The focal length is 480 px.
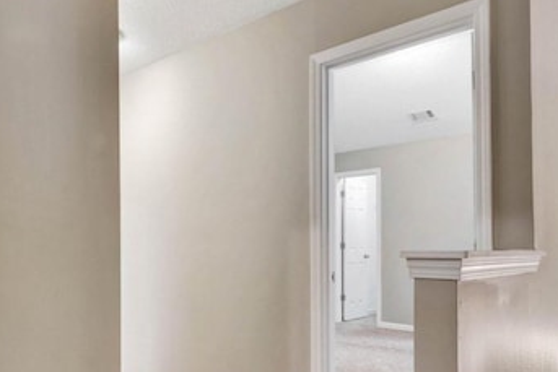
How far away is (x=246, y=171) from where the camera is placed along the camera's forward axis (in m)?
2.91

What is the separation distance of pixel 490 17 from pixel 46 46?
5.80 feet

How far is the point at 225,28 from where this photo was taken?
10.1 feet

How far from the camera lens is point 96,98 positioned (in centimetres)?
196

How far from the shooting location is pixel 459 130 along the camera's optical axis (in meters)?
5.98

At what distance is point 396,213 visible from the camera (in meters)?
6.57

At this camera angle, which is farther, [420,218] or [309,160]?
[420,218]

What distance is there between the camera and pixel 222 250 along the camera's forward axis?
9.77 feet

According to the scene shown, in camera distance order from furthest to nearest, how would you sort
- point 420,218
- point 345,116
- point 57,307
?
point 420,218, point 345,116, point 57,307

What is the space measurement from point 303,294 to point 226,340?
0.65m

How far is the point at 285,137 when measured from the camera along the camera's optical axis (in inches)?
108

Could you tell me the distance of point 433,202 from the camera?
6.28m

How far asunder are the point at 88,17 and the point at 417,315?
168 cm

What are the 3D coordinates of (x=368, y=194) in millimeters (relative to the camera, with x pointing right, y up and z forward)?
(1332, -152, 7488)

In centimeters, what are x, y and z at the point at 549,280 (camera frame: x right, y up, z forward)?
(115, -41, 213)

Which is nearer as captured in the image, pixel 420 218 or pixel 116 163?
pixel 116 163

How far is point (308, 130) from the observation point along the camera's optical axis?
2657 millimetres

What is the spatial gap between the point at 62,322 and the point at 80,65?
1006 mm

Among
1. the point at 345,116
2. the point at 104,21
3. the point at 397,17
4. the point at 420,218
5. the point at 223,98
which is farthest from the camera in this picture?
the point at 420,218

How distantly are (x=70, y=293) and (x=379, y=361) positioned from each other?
3.53 m

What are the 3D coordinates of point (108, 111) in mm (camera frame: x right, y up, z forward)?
(-709, 303, 1993)

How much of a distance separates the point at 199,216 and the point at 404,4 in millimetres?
1674

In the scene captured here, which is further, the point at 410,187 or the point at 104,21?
the point at 410,187
